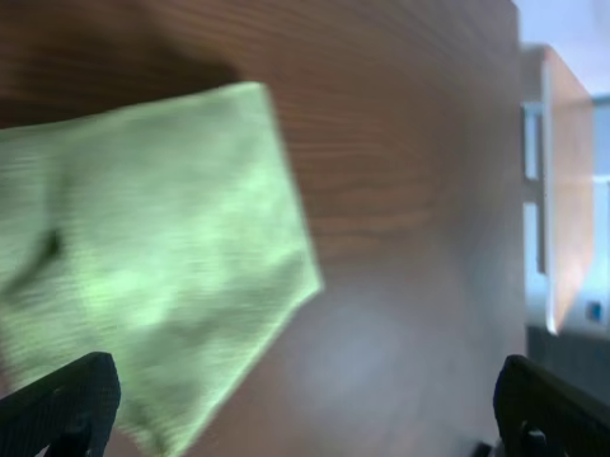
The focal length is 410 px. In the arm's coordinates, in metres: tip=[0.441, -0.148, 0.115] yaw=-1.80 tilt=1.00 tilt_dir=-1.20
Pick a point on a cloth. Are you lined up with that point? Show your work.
Cloth: pixel (123, 222)
Going straight down, the gripper lands at: (103, 325)
Offset right in the image ≈ 0.004 m
Offset up in the image ≈ 0.038 m
Image right, in the arm's axes = (cos(yaw), sin(yaw)) = (cos(-1.80), sin(-1.80)) = (-0.227, -0.974)
Image up, in the arm's axes = (-sin(yaw), cos(yaw)) = (0.974, -0.227)
Move = offset right × image right + offset up × image up = 0.004 × (-0.227, -0.974) + 0.038 × (0.974, -0.227) = (0.036, -0.013) m
Goal = tip + move = (0.441, -0.148) + (0.036, -0.013) = (0.477, -0.161) m
Distance to move = √(0.036² + (-0.013)²) = 0.038 m
Lined up (within 0.02 m)? 0.038 ≥ 0.02, so no
